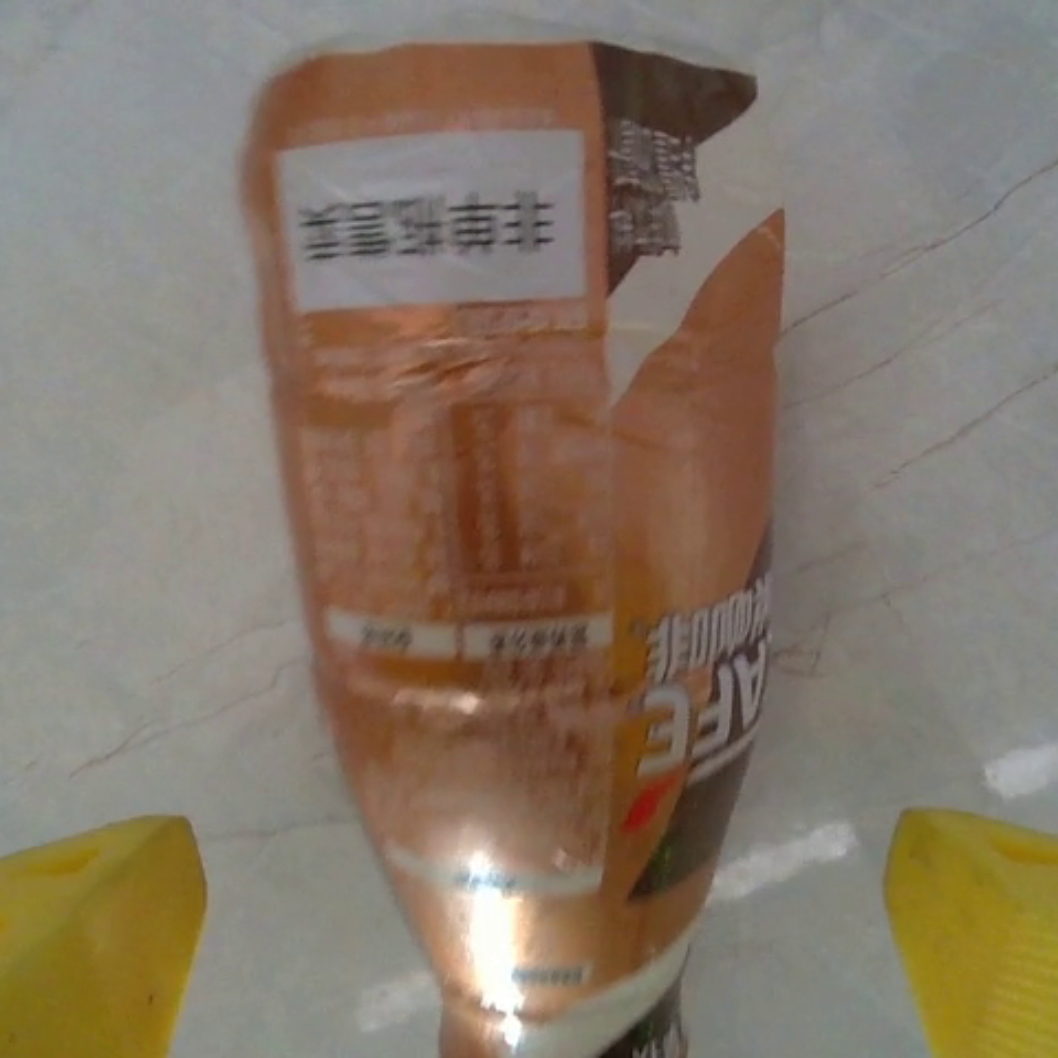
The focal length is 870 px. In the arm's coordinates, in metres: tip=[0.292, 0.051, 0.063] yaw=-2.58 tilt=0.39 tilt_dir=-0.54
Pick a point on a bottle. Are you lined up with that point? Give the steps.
Bottle: at (516, 225)
Going straight down, the gripper lands at: (542, 856)
Offset right in the picture ≈ 0.001 m
Offset up in the picture ≈ 0.063 m
Picture right, in the arm's axes = (cos(yaw), sin(yaw)) = (cos(-2.58), sin(-2.58)) = (-0.846, -0.533)
Picture up, in the arm's axes = (-sin(yaw), cos(yaw)) = (0.533, -0.846)
Move = offset right × picture right + offset up × picture up = 0.001 × (-0.846, -0.533) + 0.063 × (0.533, -0.846) = (0.033, -0.054) m
Target = tip + move = (0.292, 0.051) + (0.033, -0.054) = (0.325, -0.003) m
Distance to move = √(0.033² + (-0.054)²) = 0.063 m
Lined up (within 0.02 m)? 0.063 ≥ 0.02, so no
